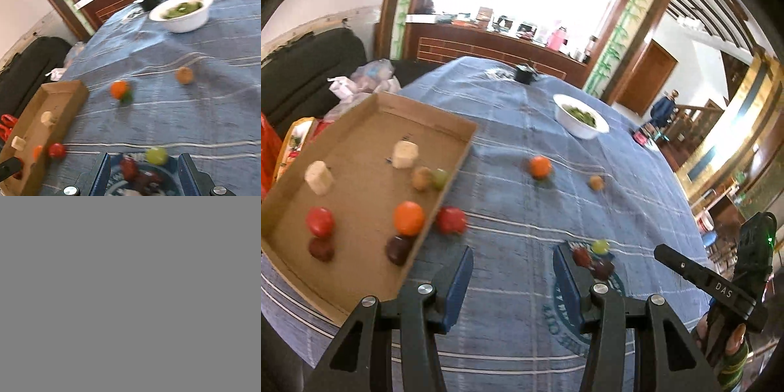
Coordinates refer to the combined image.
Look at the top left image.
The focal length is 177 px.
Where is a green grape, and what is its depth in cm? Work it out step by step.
Location: (156, 155)
Edges: (145, 156), (168, 156)
Size in pixels = 168 - 145 = 23 px
Real size ≈ 2.7 cm
Depth = focal length · real size / size in pixels = 177 · 2.7 / 23 = 20.8 cm
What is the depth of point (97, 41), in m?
0.575
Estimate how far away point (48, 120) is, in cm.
35.5
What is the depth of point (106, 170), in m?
0.105
